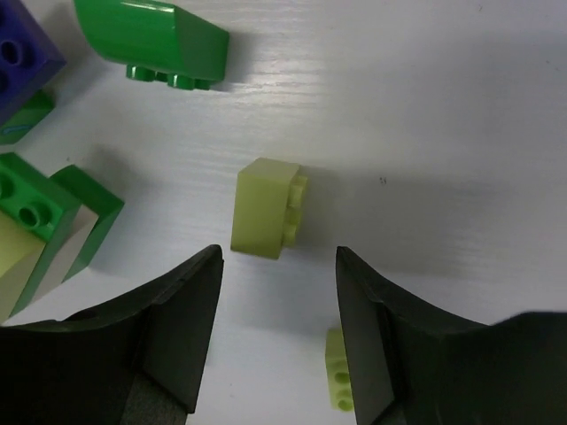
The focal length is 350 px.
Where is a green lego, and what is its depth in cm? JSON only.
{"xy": [166, 44], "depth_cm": 10.2}
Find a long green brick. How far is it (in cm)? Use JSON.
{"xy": [104, 204], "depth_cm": 16.3}
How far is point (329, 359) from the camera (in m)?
0.16
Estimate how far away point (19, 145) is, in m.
0.17
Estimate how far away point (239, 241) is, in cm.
13.2
